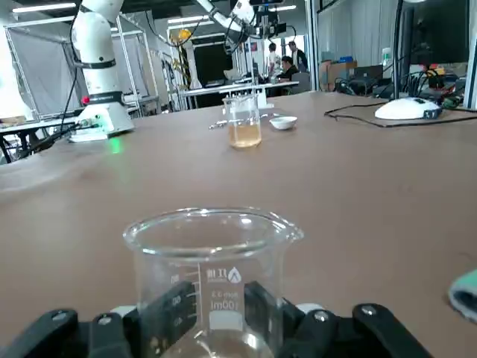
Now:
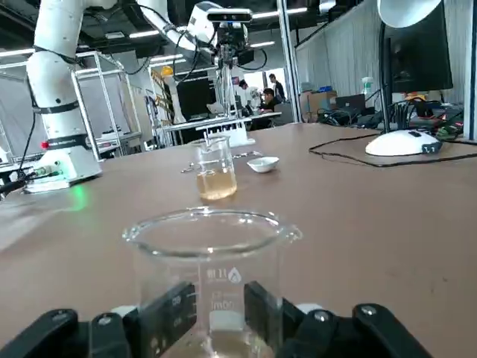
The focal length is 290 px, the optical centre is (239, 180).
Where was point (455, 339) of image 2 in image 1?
[405, 212]
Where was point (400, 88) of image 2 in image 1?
[419, 60]
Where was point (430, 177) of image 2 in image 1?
[423, 135]
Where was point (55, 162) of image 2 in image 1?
[95, 116]
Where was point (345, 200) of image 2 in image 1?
[351, 148]
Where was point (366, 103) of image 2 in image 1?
[383, 74]
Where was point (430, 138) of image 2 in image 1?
[433, 105]
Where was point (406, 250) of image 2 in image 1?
[390, 175]
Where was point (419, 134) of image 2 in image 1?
[424, 101]
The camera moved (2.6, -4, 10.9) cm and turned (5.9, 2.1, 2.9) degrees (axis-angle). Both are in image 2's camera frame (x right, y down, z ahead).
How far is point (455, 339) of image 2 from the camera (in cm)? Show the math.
Same point in image 1: (405, 212)
Lens distortion: small
Corrected for the turn = (405, 212) rotated by (-5.9, -2.1, -2.9) degrees = (396, 234)
Parallax in y = 234 - 339 = -105 px
Pixels from centre = 234 - 180 = 54 px
Depth = (focal length × move down - pixels from centre × move ahead) / parallax = (290 × (-4) - 54 × 10.9) / (-105) = (-1160 - 588.6) / (-105) = -1748.6 / (-105) = 16.7 cm
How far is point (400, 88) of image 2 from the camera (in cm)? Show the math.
Same point in image 1: (419, 60)
Lens distortion: small
Corrected for the turn = (419, 60) rotated by (-5.9, -2.1, -2.9) degrees = (393, 88)
Parallax in x = 393 - 400 = -7 px, too small to triangulate
Depth ≈ 126.8 cm
